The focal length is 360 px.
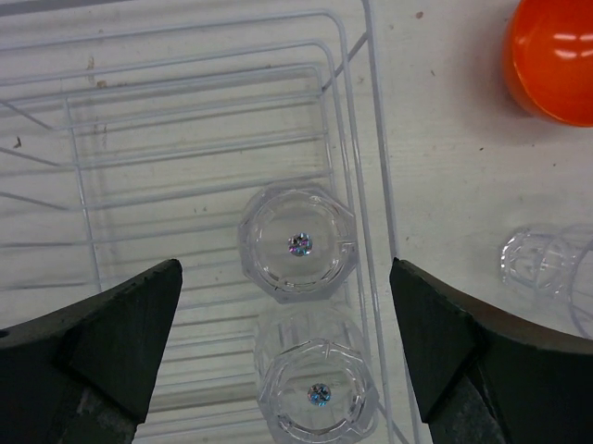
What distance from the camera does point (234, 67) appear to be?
29.0 cm

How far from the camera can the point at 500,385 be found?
0.07 m

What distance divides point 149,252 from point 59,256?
0.08 m

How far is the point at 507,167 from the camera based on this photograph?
11.82 inches

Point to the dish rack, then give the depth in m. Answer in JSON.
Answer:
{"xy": [186, 139], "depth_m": 0.293}

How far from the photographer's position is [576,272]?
30.9 centimetres

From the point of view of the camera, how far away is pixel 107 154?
0.961 feet

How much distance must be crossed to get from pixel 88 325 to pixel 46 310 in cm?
27.5

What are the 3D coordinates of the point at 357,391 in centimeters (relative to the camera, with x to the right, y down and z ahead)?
(3.0, 9.3, 20.0)

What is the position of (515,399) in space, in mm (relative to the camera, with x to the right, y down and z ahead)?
(41, 33, 68)

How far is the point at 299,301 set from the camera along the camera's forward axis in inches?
7.68

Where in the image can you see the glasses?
[296, 242]

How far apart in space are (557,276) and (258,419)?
28.8cm

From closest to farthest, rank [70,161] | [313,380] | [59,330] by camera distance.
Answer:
1. [59,330]
2. [313,380]
3. [70,161]

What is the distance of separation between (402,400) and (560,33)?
0.32m

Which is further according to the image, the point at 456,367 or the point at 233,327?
the point at 233,327

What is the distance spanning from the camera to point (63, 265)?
0.984 ft

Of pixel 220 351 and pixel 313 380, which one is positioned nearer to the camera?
pixel 313 380

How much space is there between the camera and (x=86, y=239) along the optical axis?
299 millimetres
